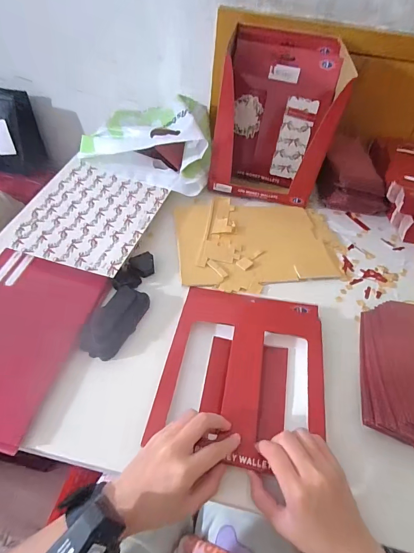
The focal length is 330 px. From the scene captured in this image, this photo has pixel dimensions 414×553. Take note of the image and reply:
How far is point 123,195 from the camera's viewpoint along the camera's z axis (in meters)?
0.606

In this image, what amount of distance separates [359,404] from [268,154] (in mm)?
493

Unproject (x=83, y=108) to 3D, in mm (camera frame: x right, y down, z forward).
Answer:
(-325, -440, 874)

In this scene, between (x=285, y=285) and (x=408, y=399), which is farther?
(x=285, y=285)

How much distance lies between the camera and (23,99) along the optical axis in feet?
2.753

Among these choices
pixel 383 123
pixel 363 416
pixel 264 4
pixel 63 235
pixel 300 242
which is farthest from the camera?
pixel 383 123

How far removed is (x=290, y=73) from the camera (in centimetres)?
61.6

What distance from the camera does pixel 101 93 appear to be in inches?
33.17

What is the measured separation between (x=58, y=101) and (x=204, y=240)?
2.056ft

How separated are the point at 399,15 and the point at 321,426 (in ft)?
2.438

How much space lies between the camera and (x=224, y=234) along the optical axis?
584mm

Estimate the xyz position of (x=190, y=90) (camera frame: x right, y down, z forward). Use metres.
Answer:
(-0.038, -0.426, 0.763)

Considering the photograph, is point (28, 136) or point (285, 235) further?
point (28, 136)

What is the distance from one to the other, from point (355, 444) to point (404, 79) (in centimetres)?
68.9

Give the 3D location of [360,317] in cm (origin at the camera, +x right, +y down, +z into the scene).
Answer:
(23.0, 6.1, 50.2)

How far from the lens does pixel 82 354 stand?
0.430 metres

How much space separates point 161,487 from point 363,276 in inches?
17.40

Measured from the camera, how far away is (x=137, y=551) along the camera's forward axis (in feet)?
1.373

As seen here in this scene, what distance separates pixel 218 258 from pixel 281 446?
0.298 m

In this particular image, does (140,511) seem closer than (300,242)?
Yes

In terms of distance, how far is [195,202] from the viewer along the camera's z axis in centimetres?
65.3

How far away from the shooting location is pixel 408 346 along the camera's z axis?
0.449 meters

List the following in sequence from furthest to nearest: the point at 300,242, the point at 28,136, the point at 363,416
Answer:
the point at 28,136
the point at 300,242
the point at 363,416
